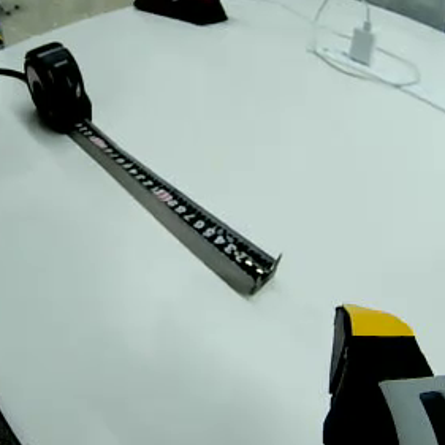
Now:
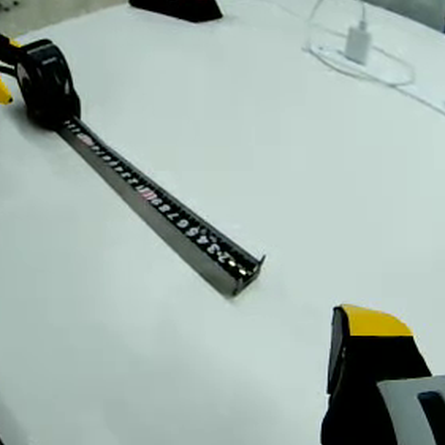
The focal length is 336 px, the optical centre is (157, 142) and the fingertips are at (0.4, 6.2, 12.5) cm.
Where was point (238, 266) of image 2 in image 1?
[255, 265]
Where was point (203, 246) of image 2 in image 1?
[220, 246]
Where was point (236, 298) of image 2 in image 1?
[253, 297]
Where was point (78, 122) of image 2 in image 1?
[90, 125]
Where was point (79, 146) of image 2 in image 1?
[92, 149]
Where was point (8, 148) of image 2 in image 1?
[18, 150]
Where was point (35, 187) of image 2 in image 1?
[45, 189]
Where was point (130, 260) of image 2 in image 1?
[141, 261]
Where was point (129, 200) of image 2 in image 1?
[144, 201]
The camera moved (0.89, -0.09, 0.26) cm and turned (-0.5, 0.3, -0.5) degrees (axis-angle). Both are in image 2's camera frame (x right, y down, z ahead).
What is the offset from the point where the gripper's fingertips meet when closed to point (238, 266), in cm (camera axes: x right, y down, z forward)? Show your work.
In image 1: (255, 265)
Lens distortion: too large to triangulate
Depth: about 19.7 cm
Right of the camera: about 5.0 cm
Down from the camera: about 7.8 cm
From the fingertips = (right, down, depth) - fingertips = (5.0, 7.8, 19.7) - (0.4, 6.2, 12.5) = (4.6, 1.6, 7.2) cm
Would closing now pinch that exact spot? no
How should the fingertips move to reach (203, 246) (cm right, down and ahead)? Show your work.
In image 1: (220, 246)
Lens distortion: too large to triangulate
Depth: about 21.5 cm
Right of the camera: about 3.0 cm
Down from the camera: about 6.9 cm
From the fingertips = (right, down, depth) - fingertips = (3.0, 6.9, 21.5) - (0.4, 6.2, 12.5) = (2.6, 0.7, 9.0) cm
Would closing now pinch that exact spot? no
